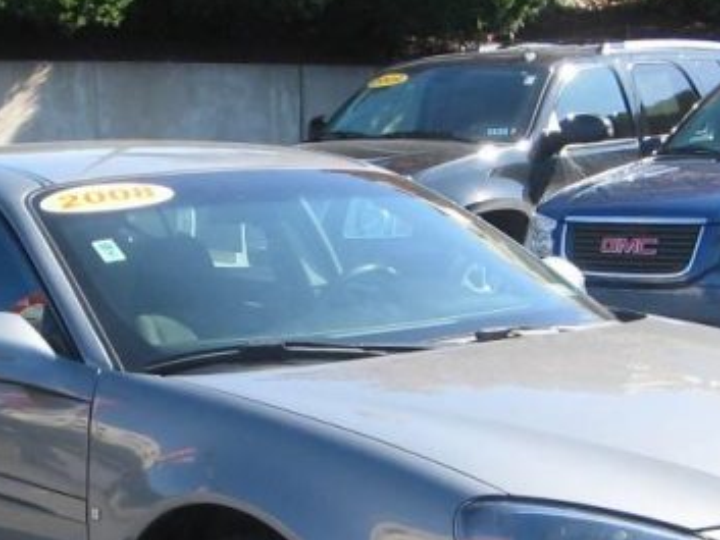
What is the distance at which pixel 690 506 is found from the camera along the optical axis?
4.17 metres

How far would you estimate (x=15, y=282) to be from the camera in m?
5.30

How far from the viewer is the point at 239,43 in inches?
721

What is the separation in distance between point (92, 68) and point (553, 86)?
539 centimetres

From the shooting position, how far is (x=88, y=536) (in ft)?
15.7

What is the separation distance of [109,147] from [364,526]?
7.40 feet

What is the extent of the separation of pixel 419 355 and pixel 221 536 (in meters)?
0.76

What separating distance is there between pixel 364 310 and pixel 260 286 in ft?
0.93

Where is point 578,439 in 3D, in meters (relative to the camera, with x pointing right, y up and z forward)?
(0.47, -0.37, 4.42)

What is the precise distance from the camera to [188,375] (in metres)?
4.85

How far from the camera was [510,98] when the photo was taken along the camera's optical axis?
508 inches

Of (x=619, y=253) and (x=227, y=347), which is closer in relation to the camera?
(x=227, y=347)

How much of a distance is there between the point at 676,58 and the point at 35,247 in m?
9.30

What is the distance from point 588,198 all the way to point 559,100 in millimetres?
2278

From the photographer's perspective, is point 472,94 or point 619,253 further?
point 472,94

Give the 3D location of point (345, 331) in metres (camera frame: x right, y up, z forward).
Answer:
(-0.04, -0.16, 5.26)

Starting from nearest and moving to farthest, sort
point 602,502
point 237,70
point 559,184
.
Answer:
point 602,502 → point 559,184 → point 237,70

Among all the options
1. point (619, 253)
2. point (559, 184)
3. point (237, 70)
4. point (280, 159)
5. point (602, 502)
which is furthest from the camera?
point (237, 70)

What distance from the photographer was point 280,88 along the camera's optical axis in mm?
18211

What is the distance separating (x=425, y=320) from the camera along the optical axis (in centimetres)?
542

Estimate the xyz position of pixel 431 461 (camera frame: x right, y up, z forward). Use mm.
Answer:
(150, -401, 4261)

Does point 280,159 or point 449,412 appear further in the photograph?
point 280,159

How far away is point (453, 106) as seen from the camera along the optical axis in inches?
515
